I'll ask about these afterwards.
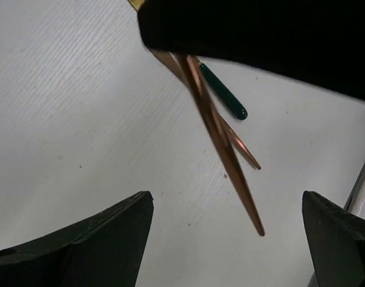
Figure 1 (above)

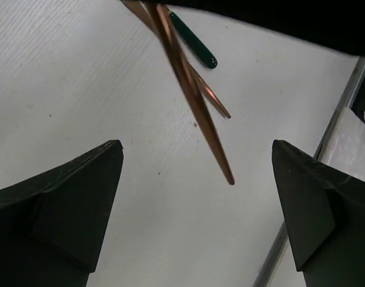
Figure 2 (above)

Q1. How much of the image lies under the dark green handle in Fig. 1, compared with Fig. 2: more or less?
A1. less

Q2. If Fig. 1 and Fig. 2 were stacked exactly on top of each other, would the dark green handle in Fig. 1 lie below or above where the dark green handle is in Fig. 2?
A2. below

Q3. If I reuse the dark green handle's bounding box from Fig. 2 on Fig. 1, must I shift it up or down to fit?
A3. down

